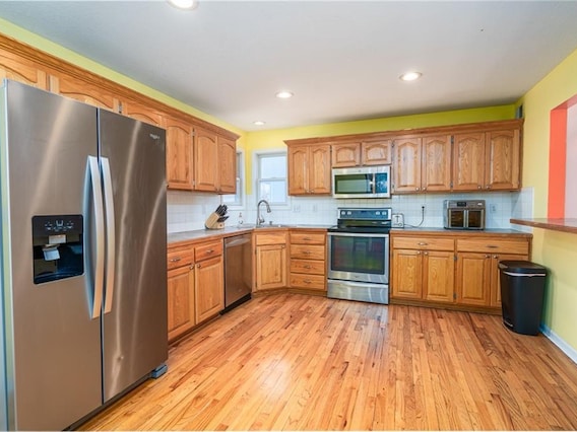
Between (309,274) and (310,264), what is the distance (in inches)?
5.4

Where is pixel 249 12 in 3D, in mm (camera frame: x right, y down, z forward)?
(-244, -1273, 1837)

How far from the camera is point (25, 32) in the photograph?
6.71ft

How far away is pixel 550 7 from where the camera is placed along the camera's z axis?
179 centimetres

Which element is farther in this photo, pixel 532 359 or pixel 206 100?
pixel 206 100

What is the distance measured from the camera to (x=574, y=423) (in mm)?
1593

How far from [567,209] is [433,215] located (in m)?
1.61

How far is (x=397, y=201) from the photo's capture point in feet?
13.3

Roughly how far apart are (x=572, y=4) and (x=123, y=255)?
3.10 m

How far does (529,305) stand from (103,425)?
3.39 metres

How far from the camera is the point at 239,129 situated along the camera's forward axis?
15.2 feet

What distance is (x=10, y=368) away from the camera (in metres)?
1.30

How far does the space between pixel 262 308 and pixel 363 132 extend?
2775 millimetres

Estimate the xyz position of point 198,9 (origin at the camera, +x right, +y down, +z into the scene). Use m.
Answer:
(-0.55, -1.27, 1.81)

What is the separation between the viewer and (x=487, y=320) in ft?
9.98

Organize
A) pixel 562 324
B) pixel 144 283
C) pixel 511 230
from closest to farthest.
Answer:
pixel 144 283 < pixel 562 324 < pixel 511 230

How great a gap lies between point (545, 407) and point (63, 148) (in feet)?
9.92

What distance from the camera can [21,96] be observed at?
1299mm

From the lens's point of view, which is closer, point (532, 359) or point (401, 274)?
point (532, 359)

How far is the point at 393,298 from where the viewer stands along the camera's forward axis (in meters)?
3.58

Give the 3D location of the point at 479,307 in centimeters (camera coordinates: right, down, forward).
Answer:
(212, 102, 323)

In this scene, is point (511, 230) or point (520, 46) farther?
point (511, 230)

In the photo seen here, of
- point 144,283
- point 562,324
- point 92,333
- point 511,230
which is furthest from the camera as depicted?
point 511,230
